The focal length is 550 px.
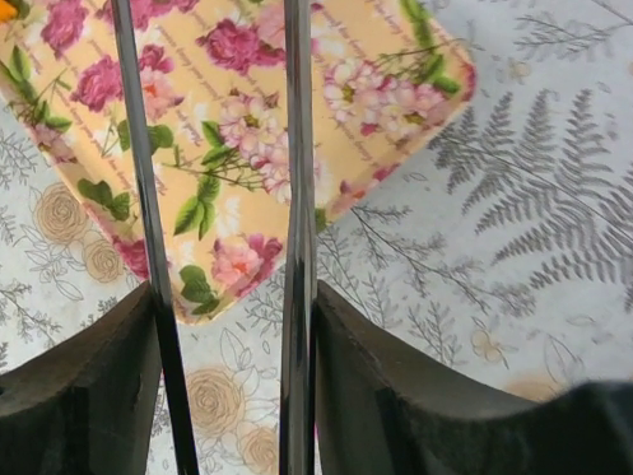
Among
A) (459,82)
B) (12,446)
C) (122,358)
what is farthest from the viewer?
(459,82)

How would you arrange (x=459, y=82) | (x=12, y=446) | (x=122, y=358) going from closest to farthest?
(x=12, y=446)
(x=122, y=358)
(x=459, y=82)

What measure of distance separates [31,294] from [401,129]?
24.5cm

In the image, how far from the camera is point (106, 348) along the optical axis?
0.091 meters

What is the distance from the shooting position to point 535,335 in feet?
0.996

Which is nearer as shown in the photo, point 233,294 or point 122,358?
point 122,358

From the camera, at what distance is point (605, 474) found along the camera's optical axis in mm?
35

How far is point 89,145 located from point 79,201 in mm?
35

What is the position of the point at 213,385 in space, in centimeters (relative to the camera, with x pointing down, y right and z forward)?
(8.6, -6.1, 31.7)

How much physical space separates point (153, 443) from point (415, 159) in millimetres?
223

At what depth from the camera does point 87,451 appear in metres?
0.071

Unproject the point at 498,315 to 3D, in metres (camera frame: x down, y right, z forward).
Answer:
(0.040, 0.093, 0.305)

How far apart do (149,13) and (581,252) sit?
275 mm

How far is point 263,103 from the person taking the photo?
312 millimetres

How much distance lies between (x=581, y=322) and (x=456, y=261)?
67mm

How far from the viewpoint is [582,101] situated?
11.95 inches

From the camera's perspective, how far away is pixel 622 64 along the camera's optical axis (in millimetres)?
302

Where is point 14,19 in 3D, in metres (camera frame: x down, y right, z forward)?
(-0.141, -0.195, 0.328)

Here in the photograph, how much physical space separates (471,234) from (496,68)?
0.296 ft

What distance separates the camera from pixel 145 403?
0.113 meters

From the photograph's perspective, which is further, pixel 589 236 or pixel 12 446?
pixel 589 236

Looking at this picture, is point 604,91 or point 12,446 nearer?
point 12,446

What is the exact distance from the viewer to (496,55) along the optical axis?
0.307 metres
